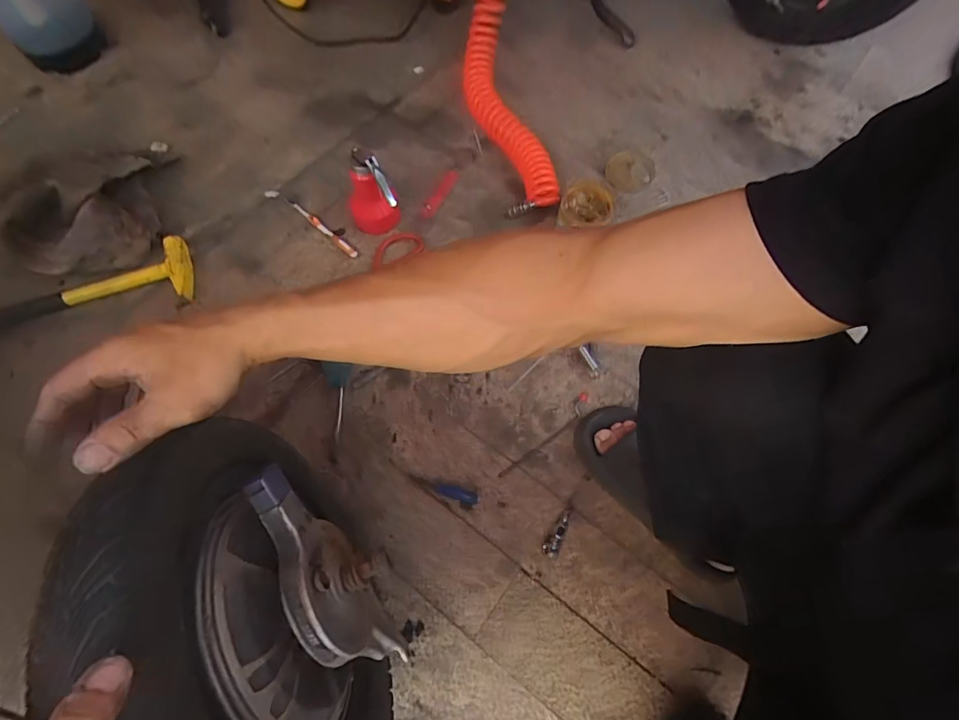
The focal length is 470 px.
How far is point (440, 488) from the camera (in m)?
0.619
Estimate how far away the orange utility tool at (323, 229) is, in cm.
76.6
